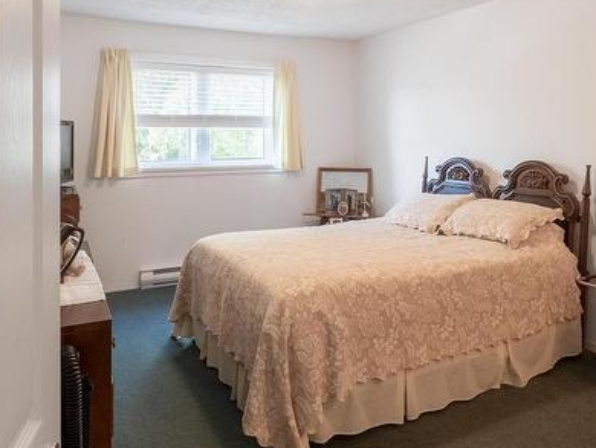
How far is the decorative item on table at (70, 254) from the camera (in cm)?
190.8
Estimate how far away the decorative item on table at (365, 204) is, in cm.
537.9
